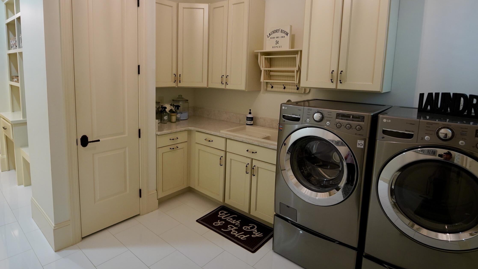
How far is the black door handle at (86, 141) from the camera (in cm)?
229.2
